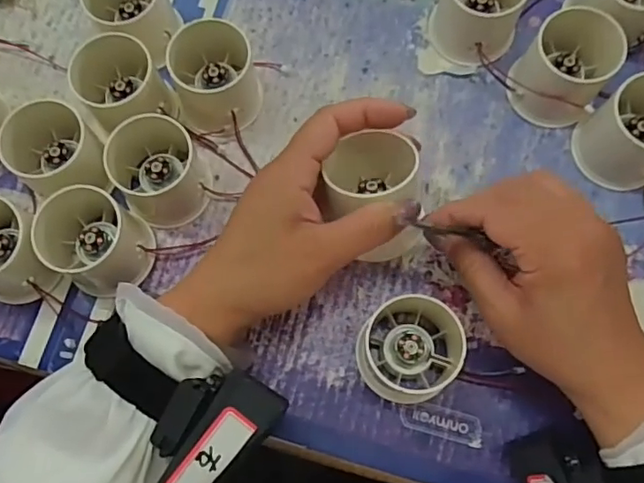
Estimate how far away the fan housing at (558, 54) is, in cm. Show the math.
Endpoints: (605, 13), (525, 119)
Physical size ≈ 8.4 cm
Apparent size = sqrt((605 - 525)^2 + (119 - 13)^2) = 133 px
Focal length ≈ 560 px
Distance from the camera = focal length * physical size / apparent size = 560 * 8.4 / 133 = 35.4 cm
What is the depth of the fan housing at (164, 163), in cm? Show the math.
Endpoints: (129, 118), (186, 224)
Physical size ≈ 7.4 cm
Apparent size = sqrt((186 - 129)^2 + (224 - 118)^2) = 120 px
Distance from the camera = focal length * physical size / apparent size = 560 * 7.4 / 120 = 34.5 cm
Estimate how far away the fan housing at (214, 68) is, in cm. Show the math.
Endpoints: (214, 18), (214, 132)
Physical size ≈ 7.2 cm
Apparent size = 132 - 18 = 114 px
Distance from the camera = focal length * physical size / apparent size = 560 * 7.2 / 114 = 35.4 cm
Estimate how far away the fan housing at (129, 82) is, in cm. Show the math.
Endpoints: (73, 55), (177, 116)
Physical size ≈ 7.7 cm
Apparent size = sqrt((177 - 73)^2 + (116 - 55)^2) = 121 px
Distance from the camera = focal length * physical size / apparent size = 560 * 7.7 / 121 = 35.6 cm
